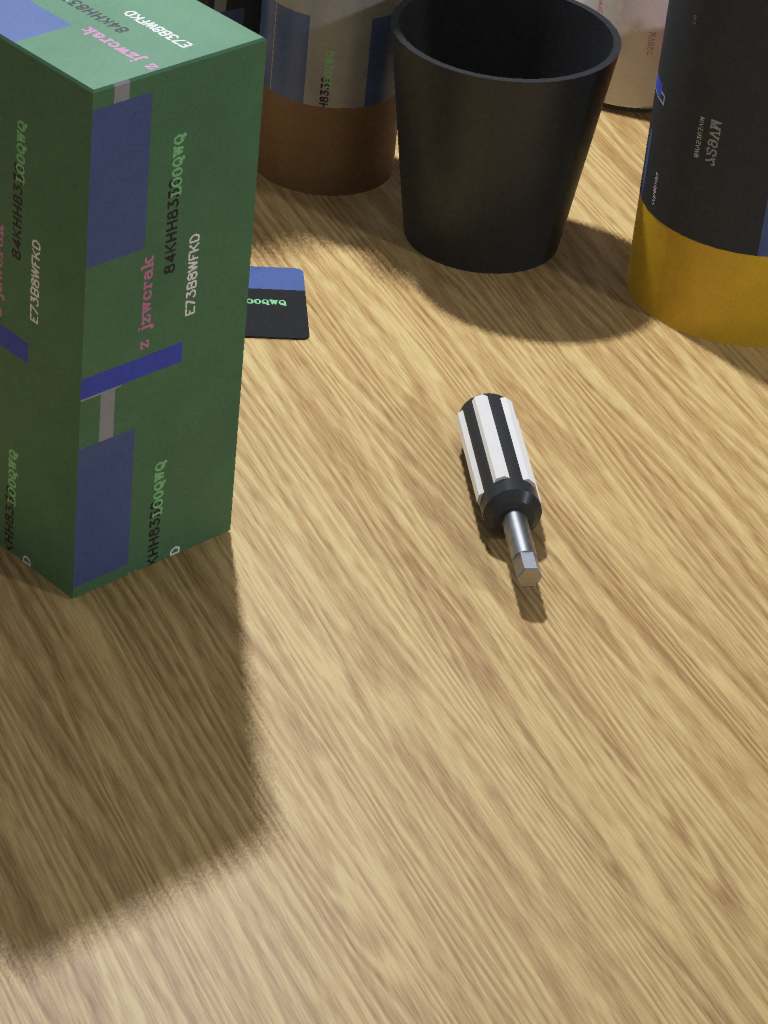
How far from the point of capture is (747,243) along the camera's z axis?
3.763ft

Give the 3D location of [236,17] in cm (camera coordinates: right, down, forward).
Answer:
(-6.1, -20.4, 124.7)

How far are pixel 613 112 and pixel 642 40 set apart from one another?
0.122 feet

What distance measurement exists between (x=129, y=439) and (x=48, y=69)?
131 mm

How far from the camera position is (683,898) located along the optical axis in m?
0.90

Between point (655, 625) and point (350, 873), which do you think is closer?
point (350, 873)

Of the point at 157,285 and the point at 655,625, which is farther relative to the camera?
the point at 655,625

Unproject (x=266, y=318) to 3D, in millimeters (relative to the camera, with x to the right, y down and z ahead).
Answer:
(-45, -74, 1155)

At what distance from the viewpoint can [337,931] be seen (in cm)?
87.0

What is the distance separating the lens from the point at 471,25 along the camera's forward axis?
1218 mm

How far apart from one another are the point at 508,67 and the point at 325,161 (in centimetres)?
8.4

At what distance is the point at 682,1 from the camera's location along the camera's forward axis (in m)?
1.12

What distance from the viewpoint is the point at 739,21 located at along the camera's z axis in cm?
110.3

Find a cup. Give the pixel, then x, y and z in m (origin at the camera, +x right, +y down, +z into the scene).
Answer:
(492,131), at (0.041, -0.145, 1.156)

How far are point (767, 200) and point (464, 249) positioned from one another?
0.13 metres

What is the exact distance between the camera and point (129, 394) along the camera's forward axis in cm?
96.5

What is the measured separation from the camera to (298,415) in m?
1.10

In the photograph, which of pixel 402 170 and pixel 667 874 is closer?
pixel 667 874
